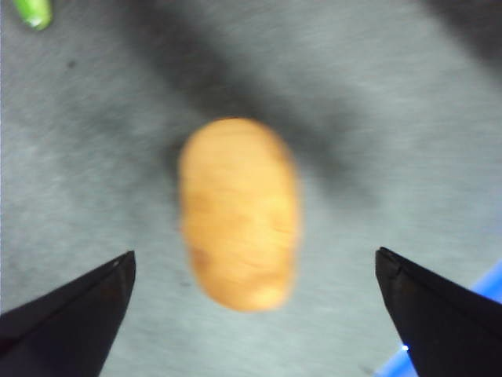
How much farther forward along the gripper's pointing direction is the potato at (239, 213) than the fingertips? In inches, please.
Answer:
1.0
